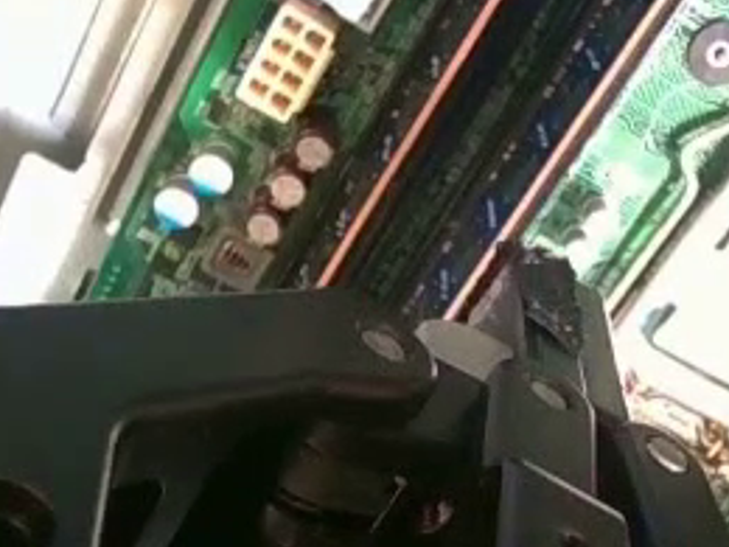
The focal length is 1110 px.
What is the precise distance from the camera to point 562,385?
126mm

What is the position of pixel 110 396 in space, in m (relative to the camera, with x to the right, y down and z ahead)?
(-0.019, 0.009, 0.086)

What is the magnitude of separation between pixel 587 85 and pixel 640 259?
55mm

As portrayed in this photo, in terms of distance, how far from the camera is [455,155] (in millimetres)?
205

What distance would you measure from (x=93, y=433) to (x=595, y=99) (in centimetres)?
11.5

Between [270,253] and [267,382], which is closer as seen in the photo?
[267,382]

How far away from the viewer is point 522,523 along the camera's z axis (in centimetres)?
8.9

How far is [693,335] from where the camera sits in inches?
8.84

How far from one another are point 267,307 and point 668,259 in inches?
5.12

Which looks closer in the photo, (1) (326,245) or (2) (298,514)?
(2) (298,514)

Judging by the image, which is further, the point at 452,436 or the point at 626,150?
the point at 626,150

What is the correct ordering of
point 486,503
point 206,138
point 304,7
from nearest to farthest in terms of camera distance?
point 486,503, point 304,7, point 206,138

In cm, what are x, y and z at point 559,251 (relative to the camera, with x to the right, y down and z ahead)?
(3.9, -0.4, 22.1)

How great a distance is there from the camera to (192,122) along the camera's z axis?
0.704 ft

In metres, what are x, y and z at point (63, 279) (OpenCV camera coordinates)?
(-0.062, 0.002, 0.240)

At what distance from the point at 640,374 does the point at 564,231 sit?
0.037 m

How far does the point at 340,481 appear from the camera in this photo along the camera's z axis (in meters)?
0.108

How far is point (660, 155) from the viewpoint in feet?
0.694

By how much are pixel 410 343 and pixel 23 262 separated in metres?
0.140

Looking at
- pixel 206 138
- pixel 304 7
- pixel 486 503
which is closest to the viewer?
pixel 486 503

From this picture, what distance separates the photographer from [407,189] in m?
0.208

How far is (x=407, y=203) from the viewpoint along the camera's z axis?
0.210 metres
